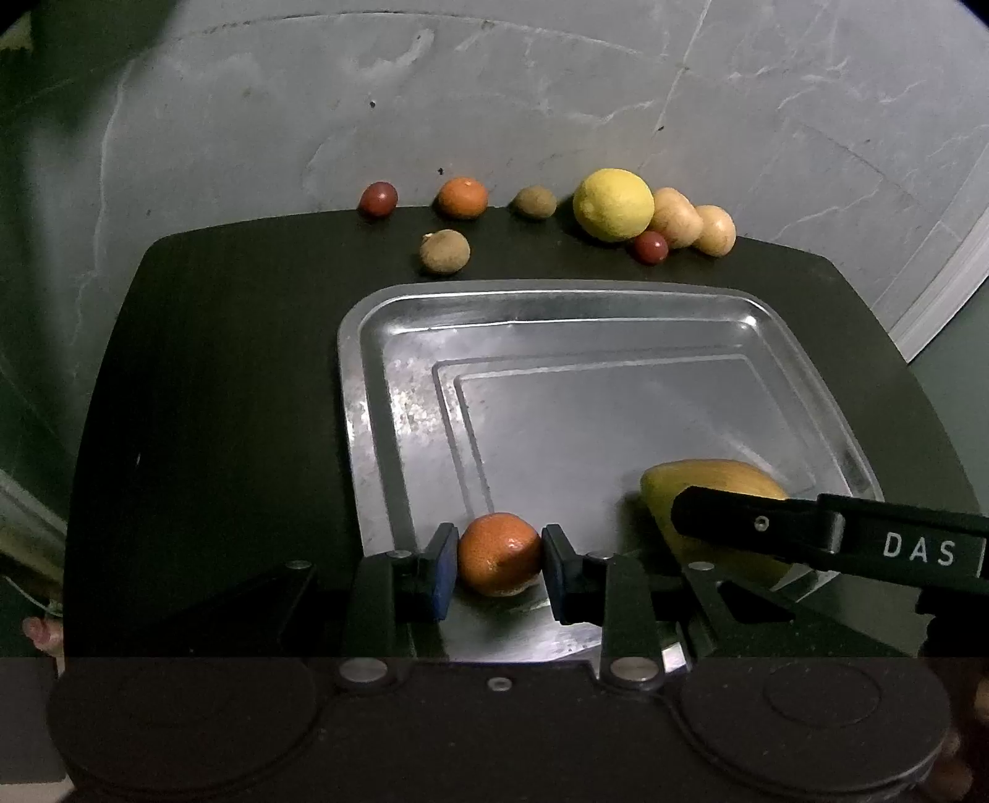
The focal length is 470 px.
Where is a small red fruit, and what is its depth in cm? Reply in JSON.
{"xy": [379, 199], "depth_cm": 26.3}
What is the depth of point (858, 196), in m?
0.360
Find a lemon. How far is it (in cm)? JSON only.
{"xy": [612, 202], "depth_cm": 27.3}
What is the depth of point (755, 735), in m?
0.042
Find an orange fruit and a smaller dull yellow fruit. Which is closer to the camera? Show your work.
Orange fruit: at (499, 553), depth ≈ 14.3 cm
Smaller dull yellow fruit: at (444, 252), depth ≈ 23.8 cm
Comparison: 14.3 < 23.8
Answer: orange fruit
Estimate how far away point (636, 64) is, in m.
0.230
